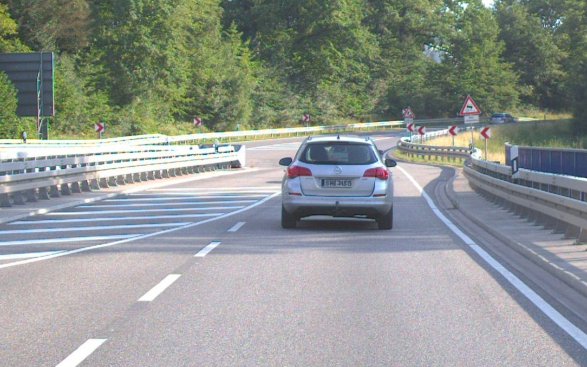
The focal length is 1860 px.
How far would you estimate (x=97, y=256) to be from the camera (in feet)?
73.8

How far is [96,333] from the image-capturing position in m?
14.0

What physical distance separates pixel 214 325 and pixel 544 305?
11.2 ft

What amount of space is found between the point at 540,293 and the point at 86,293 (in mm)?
4345

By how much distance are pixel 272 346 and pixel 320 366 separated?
1.27 meters

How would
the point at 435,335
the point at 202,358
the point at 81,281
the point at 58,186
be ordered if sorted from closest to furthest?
1. the point at 202,358
2. the point at 435,335
3. the point at 81,281
4. the point at 58,186

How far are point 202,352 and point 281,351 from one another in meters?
0.57

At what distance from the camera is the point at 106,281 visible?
18.8 m

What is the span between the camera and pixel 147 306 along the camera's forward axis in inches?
639

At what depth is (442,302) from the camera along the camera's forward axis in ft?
55.7

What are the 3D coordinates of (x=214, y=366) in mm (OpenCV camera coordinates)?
(-514, 1181, 12118)

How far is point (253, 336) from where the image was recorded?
45.2 ft

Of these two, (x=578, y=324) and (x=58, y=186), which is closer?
(x=578, y=324)

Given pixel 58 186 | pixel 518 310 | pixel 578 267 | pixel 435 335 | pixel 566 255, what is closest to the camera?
pixel 435 335

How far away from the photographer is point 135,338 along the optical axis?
13645 mm

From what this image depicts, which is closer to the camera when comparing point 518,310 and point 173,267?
point 518,310

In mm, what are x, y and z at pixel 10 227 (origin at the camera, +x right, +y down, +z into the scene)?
(-4365, 675, 28776)

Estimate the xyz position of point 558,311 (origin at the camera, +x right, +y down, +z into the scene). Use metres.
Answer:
(2.29, 1.10, 16.01)

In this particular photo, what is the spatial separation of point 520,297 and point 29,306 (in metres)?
4.66

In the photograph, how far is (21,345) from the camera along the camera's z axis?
522 inches

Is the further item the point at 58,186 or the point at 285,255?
the point at 58,186

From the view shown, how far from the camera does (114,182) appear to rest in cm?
4550

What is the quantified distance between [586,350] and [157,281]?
6.76 m
